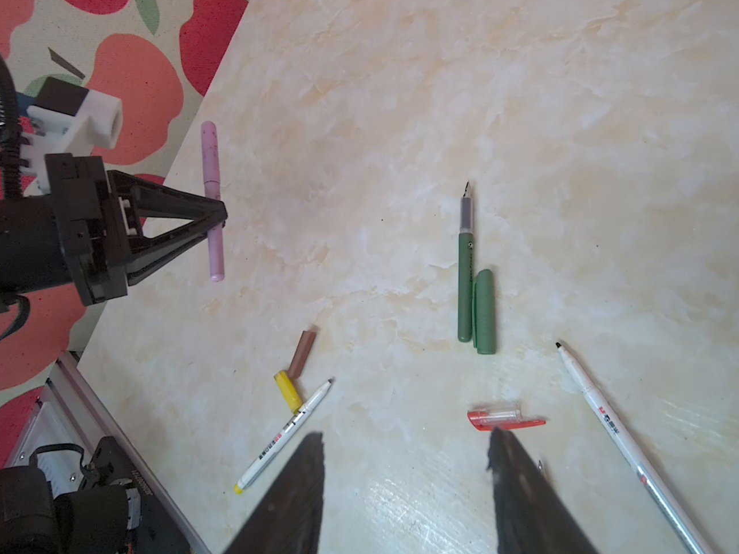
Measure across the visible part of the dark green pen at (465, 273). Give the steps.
Physical span ~ 12.2 cm
Edge pixels: (465, 341), (466, 182)
Span in pixels = sqrt((466 - 465)**2 + (341 - 182)**2) = 159 px
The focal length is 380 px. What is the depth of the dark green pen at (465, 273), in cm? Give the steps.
Depth = focal length * physical span / span in pixels = 380 * 12.2 / 159 = 29.2 cm
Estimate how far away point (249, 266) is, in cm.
44.2
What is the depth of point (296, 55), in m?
0.529
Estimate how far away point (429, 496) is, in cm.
27.3
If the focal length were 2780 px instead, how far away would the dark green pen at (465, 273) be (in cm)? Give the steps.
Depth = focal length * physical span / span in pixels = 2780 * 12.2 / 159 = 213.3 cm
